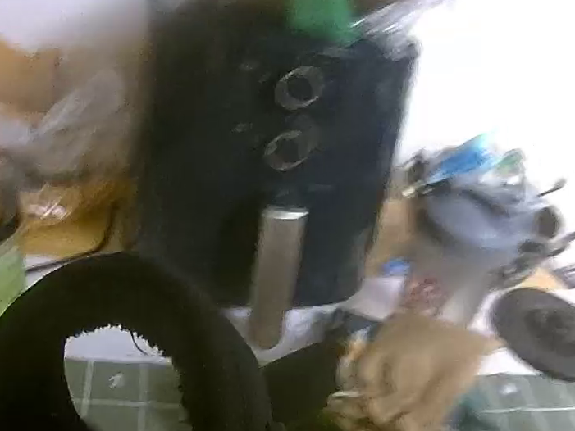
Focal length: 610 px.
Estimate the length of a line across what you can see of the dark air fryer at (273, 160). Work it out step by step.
True span ≈ 21.7 cm
Opposite edges: (143, 130), (386, 187)
Span in pixels = sqrt((386 - 143)^2 + (187 - 130)^2) = 250 px
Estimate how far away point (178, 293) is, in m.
0.129
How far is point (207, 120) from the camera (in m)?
0.456
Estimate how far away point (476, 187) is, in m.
0.452
